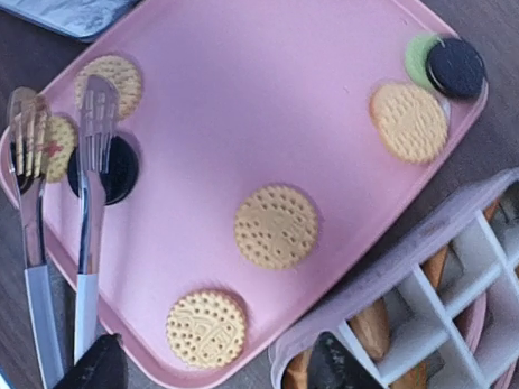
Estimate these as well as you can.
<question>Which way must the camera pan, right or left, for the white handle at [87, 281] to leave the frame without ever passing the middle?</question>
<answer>Right.</answer>
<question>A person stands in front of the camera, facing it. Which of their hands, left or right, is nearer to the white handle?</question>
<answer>Right.</answer>
